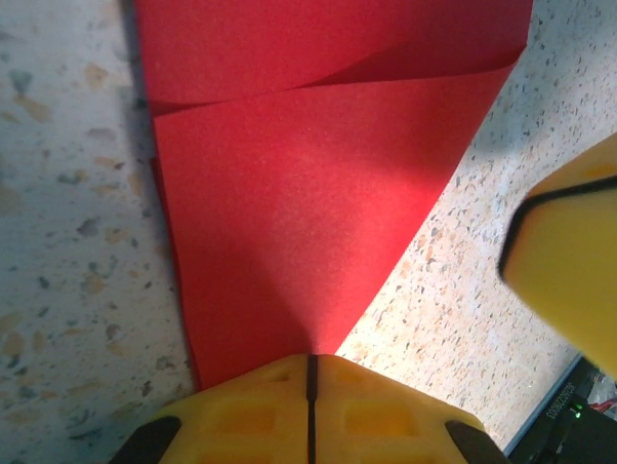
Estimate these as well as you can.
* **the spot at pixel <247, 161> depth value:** 64 millimetres
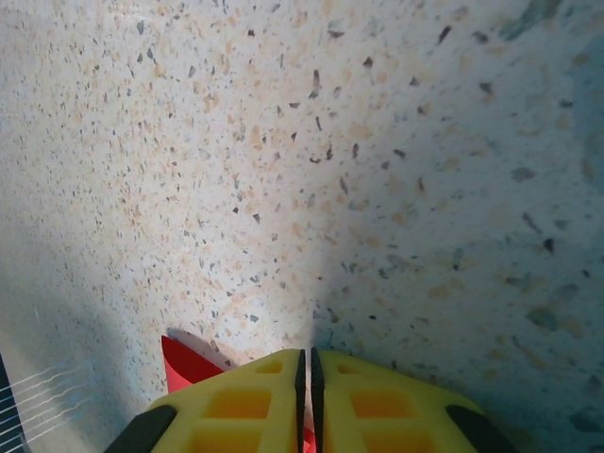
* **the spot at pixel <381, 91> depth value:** 67 millimetres
